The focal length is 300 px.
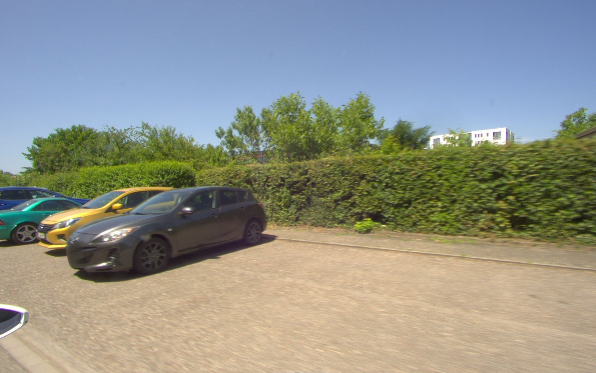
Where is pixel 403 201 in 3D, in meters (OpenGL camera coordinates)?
(2.76, -0.23, -8.03)

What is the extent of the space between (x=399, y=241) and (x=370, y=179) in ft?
6.03

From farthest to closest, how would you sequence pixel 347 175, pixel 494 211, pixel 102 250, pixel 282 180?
pixel 282 180 → pixel 347 175 → pixel 494 211 → pixel 102 250

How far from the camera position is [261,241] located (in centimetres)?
805

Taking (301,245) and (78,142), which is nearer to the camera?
(301,245)

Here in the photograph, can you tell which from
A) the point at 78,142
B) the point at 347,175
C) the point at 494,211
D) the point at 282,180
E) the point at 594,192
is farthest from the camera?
the point at 78,142

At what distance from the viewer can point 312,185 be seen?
1085cm

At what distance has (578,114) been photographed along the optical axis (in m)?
25.7

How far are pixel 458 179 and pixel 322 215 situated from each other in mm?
3856

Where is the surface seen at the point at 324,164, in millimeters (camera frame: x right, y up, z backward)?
(836, 841, -9596)

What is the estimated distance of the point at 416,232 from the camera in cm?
785

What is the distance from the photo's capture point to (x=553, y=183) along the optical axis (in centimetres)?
628

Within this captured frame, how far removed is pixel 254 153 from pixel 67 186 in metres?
15.1

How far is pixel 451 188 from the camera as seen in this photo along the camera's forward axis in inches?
288

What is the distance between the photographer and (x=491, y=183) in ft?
22.7

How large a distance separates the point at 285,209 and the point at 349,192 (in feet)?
7.95

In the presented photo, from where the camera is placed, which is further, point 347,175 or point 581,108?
point 581,108

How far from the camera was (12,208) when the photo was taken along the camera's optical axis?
30.3ft

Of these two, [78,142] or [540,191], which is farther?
[78,142]

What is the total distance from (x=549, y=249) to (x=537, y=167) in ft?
5.32

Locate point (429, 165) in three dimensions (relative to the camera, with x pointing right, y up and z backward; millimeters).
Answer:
(3259, 630, -7587)

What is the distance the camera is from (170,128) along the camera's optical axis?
2130 cm

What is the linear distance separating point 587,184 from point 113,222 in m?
8.93
